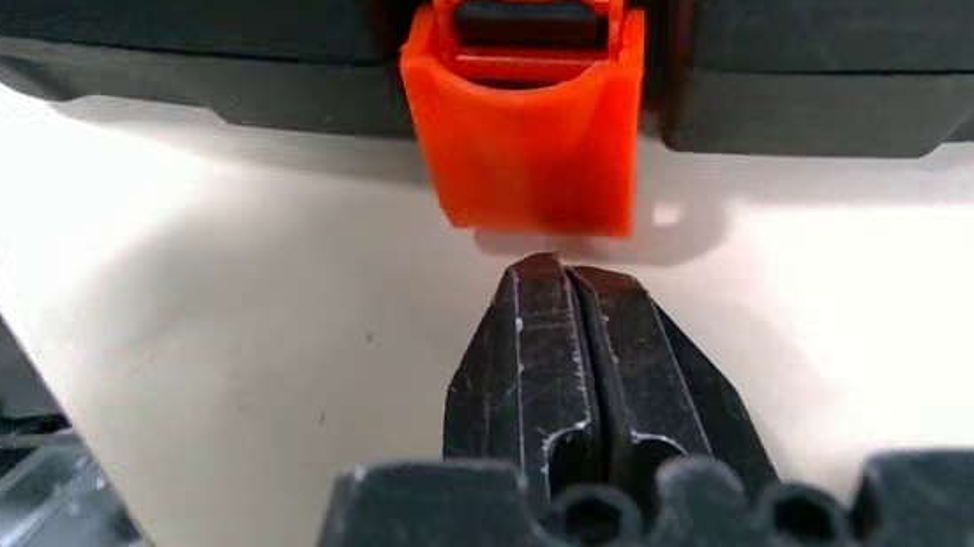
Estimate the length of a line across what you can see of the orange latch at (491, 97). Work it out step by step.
True size ~ 2.6 cm
Edge pixels: (407, 95), (639, 103)
Apparent size = sqrt((639 - 407)**2 + (103 - 95)**2) = 232 px
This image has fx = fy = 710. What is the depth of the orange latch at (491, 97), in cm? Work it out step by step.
Distance = focal length * true size / apparent size = 710 * 2.6 / 232 = 8.0 cm
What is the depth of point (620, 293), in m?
0.09
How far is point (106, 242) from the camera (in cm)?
12.4
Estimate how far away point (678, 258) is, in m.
0.11
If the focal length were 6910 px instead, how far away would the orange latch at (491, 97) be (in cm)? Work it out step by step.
Distance = focal length * true size / apparent size = 6910 * 2.6 / 232 = 77.4 cm
